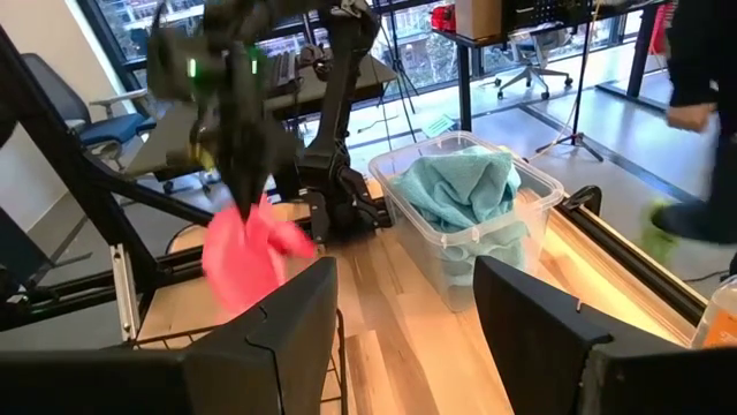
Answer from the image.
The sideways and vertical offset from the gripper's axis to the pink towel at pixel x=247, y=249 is 18 centimetres to the left and 17 centimetres down.
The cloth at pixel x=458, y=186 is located 39 centimetres from the end effector's fingertips.
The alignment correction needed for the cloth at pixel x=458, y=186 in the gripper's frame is 10 centimetres to the right and 9 centimetres down.
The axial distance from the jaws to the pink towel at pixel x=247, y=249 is 35 centimetres.
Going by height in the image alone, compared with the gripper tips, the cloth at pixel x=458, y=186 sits higher.
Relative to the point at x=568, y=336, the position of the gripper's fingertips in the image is higher.
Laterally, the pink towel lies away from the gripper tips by 18 centimetres to the left.
